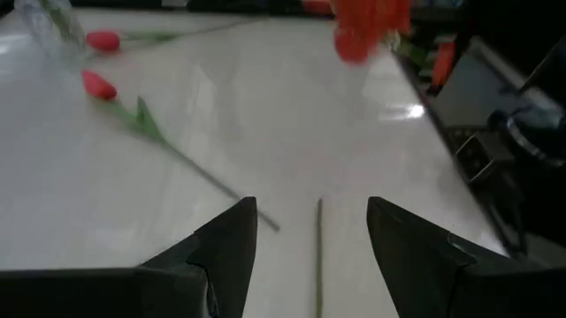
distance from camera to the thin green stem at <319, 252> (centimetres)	27
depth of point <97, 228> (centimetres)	27
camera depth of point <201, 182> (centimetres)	31
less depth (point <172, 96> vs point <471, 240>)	point <471, 240>
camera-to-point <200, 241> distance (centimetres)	7
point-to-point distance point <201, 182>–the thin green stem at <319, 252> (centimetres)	15
